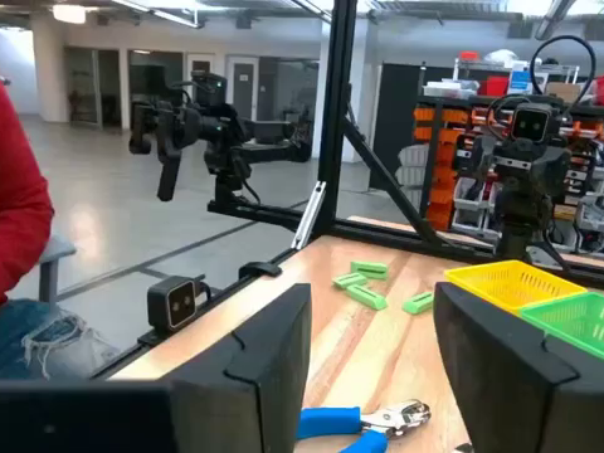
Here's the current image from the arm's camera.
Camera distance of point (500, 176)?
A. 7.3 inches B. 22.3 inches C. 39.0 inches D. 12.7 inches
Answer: B.
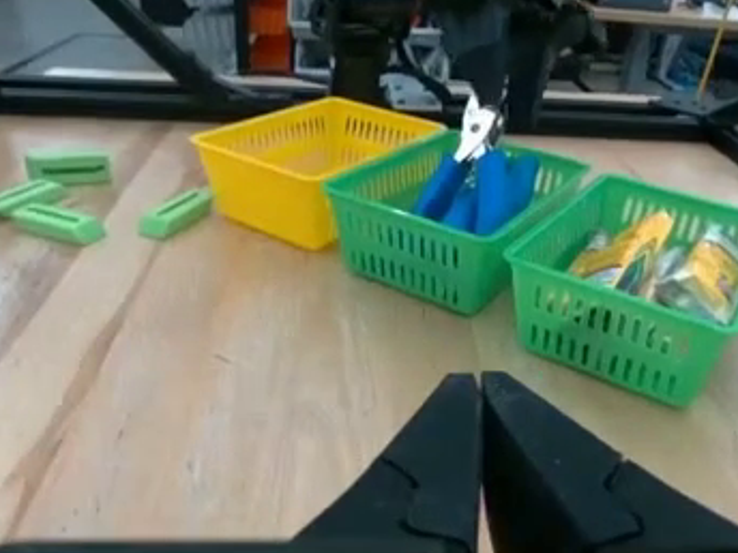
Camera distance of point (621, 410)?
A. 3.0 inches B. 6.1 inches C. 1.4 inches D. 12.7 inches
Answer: D.
